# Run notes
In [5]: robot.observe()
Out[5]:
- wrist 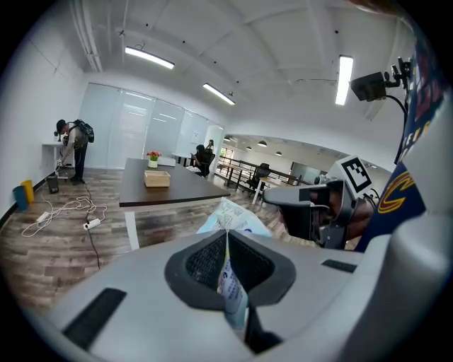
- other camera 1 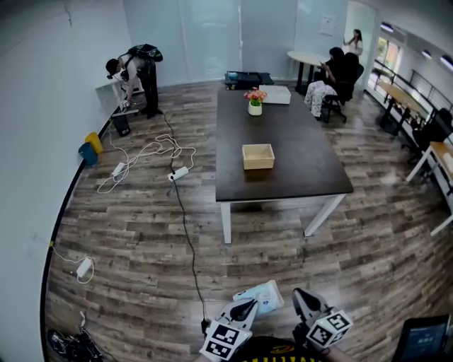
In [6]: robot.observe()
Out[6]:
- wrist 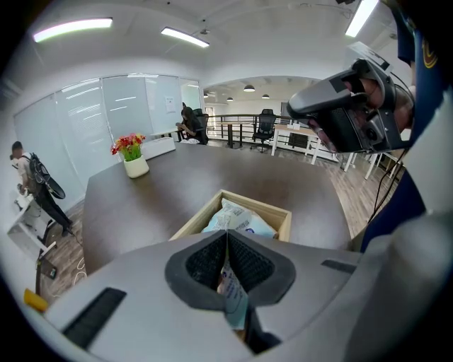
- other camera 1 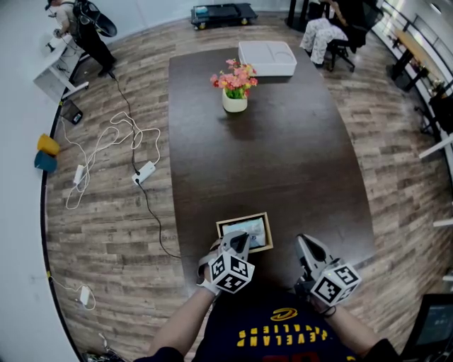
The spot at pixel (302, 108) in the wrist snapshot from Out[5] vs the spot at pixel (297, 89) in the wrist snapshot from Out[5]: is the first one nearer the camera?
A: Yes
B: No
B

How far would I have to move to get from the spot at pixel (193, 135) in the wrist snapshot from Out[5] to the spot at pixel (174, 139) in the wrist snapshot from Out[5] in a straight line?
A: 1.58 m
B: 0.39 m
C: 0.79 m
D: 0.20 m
C

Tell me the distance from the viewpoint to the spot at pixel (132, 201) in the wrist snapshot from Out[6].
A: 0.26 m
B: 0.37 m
A

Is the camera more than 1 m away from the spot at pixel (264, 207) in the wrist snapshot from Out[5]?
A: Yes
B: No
A

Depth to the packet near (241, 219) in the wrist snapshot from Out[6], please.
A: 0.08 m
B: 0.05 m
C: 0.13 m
C

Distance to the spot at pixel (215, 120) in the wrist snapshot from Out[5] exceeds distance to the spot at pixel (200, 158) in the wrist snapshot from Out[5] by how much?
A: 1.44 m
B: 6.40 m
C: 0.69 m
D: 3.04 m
A

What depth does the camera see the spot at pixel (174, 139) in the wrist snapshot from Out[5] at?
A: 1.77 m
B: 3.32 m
B

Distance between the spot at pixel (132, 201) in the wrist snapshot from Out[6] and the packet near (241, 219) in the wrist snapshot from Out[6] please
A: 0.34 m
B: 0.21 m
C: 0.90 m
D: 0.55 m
A

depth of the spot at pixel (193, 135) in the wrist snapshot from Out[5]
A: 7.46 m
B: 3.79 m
B

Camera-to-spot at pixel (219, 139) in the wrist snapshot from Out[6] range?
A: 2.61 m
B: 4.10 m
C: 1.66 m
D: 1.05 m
B

